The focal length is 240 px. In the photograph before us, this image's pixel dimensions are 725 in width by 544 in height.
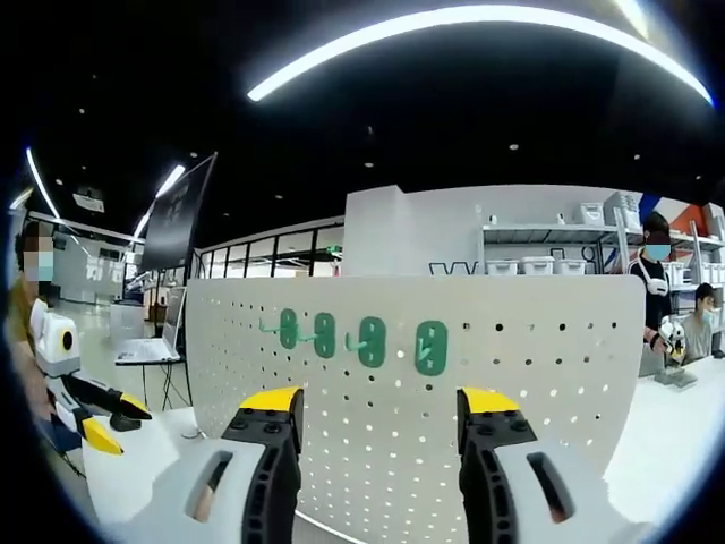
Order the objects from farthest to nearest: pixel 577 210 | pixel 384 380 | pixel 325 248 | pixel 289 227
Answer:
pixel 289 227, pixel 325 248, pixel 577 210, pixel 384 380

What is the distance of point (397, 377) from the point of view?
0.621 ft

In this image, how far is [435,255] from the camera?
2.68 metres

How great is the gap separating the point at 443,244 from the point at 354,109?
1751 millimetres

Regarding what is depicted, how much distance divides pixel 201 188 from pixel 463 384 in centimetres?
78.0

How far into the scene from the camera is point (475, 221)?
2513 mm

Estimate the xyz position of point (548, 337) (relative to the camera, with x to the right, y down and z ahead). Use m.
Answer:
(0.128, 0.044, 0.141)

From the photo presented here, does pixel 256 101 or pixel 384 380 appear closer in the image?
pixel 384 380

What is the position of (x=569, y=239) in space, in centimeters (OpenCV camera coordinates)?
(197.8, -40.1, 185.3)

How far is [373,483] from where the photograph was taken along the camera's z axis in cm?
18.3

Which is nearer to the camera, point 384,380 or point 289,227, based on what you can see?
point 384,380

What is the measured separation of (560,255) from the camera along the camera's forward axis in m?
2.03

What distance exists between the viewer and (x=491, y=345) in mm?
161

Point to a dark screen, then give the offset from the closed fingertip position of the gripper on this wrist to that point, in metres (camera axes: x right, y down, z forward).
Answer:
(181,221), offset (-0.621, -0.234, 0.424)

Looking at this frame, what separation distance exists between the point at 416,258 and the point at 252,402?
276.0 cm

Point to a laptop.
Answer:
[141, 349]

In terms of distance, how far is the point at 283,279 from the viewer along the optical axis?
25.9 cm

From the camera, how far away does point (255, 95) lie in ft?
4.20

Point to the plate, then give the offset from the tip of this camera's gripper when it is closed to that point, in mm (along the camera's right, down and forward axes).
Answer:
(544, 374), offset (116, 17, 10)

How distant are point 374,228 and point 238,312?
2661mm
